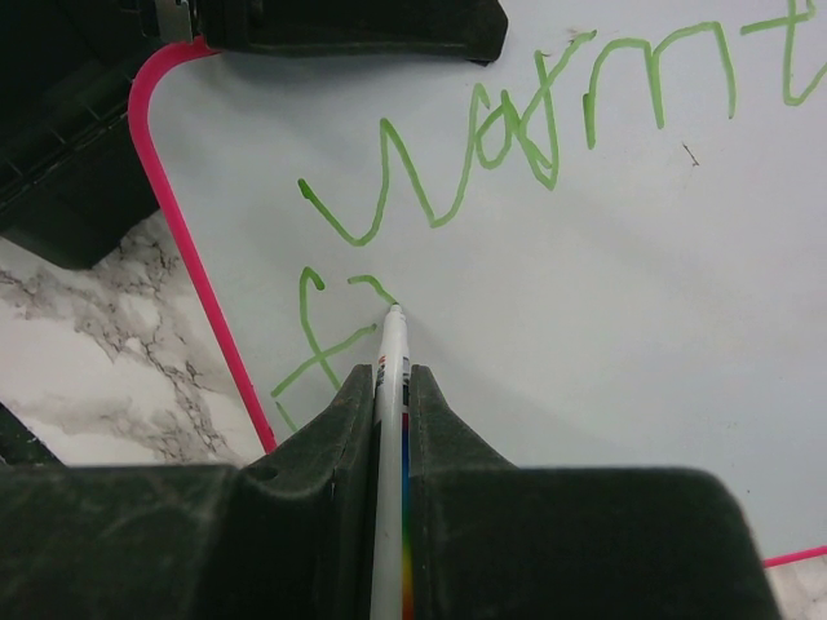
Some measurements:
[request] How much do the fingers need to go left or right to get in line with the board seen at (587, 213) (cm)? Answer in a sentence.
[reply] For the fingers to line up with the board seen at (587, 213), the hand should shift 6.7 centimeters right.
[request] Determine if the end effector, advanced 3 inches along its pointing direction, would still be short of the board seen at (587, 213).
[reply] no
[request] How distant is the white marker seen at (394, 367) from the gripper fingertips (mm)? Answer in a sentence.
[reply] The straight-line distance between the gripper tips and the white marker seen at (394, 367) is 11 millimeters.
